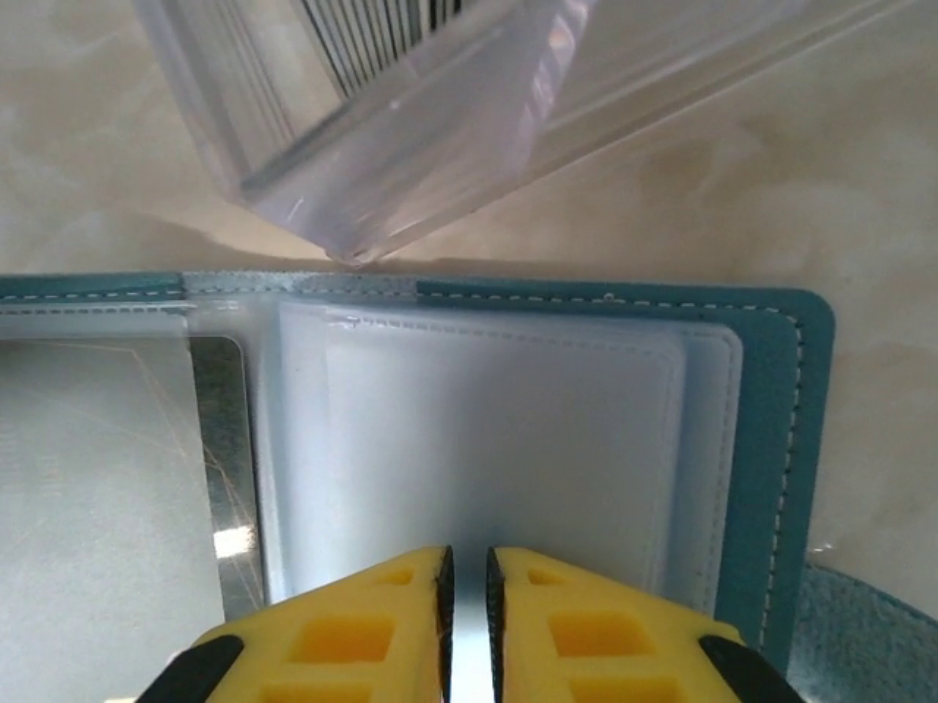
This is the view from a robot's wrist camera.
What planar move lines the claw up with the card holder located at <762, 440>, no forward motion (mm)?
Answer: 39 right, 28 up
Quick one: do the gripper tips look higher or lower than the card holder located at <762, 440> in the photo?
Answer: lower
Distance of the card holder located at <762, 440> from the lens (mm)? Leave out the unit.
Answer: 78
